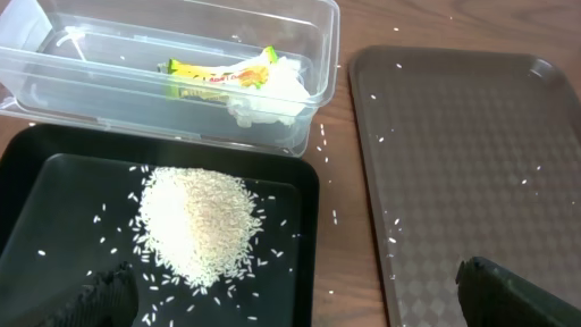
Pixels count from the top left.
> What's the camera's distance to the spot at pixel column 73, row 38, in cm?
That's 42.2 cm.
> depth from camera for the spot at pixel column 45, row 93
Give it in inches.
Maybe 13.5 in.
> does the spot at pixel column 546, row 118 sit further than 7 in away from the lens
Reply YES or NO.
YES
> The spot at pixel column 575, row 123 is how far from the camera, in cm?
It's 45.6 cm away.
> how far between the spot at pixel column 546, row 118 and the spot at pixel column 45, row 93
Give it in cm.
Roughly 56.4 cm in a straight line.
